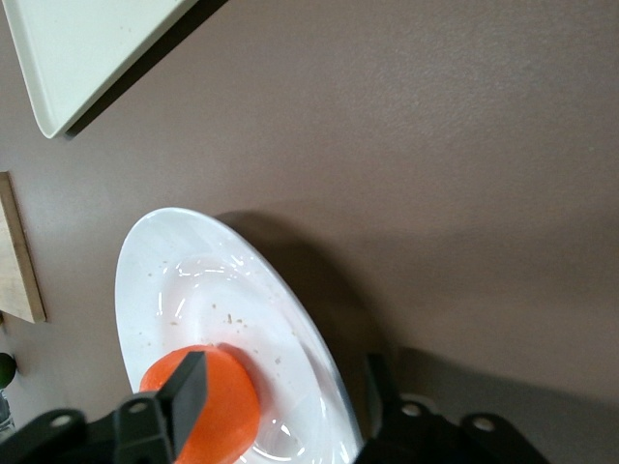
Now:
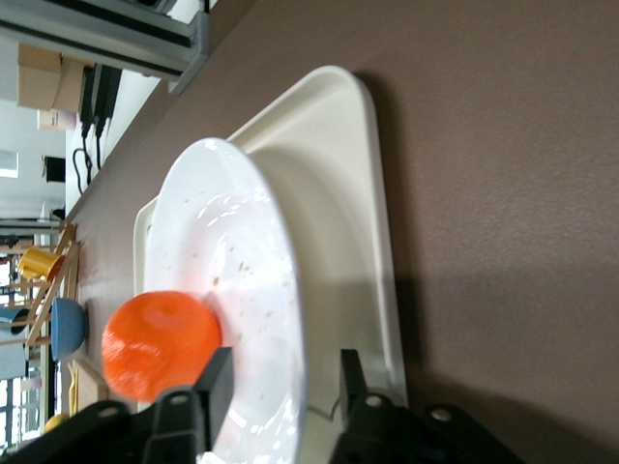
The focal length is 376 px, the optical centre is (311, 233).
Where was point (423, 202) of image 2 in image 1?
out of view
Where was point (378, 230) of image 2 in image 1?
out of view
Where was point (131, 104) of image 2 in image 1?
out of view
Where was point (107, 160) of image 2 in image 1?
out of view
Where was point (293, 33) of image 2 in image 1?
out of view
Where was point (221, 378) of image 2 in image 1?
on the gripper
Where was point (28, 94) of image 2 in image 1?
out of view
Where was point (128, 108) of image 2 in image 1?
out of view
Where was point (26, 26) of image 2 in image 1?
out of view
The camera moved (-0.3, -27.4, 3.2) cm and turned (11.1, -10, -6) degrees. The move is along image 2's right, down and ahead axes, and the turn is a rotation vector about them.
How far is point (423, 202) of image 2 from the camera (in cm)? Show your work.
Match in image 1: out of view, so can't triangulate
Estimated depth ~ 14.2 cm
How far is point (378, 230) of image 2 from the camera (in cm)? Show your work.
Match in image 1: out of view, so can't triangulate
Estimated depth ~ 15.1 cm
